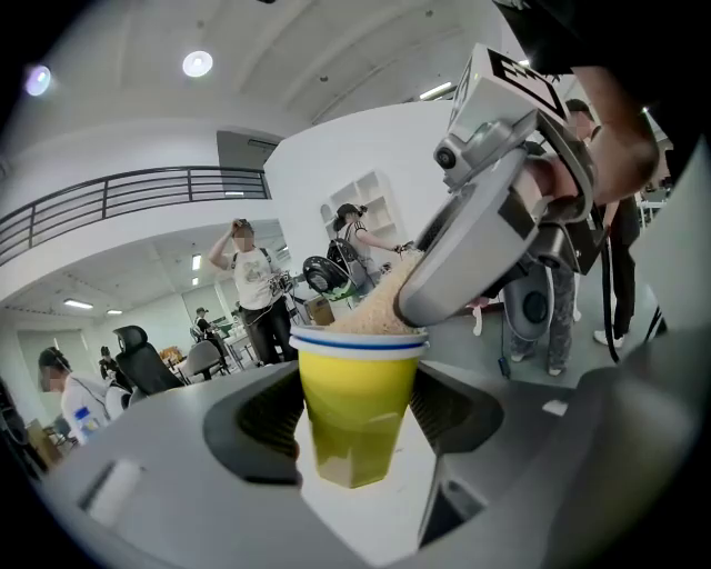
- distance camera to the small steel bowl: Not in this picture.
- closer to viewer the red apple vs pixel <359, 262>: Not in frame.
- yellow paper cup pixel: <358, 406>
